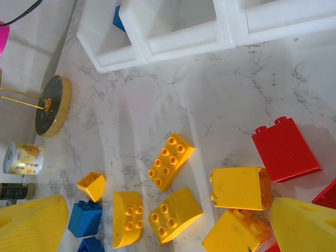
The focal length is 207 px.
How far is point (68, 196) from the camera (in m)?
0.386
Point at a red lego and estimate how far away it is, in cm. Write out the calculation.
Location: (286, 149)
Opposite edges: (262, 161), (305, 141)
Apparent size = √((305 - 262)² + (161 - 141)²) = 47 px
Real size ≈ 3.2 cm
Distance = focal length · real size / apparent size = 207 · 3.2 / 47 = 14.1 cm
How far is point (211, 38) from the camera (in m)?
0.204
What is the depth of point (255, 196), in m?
0.153
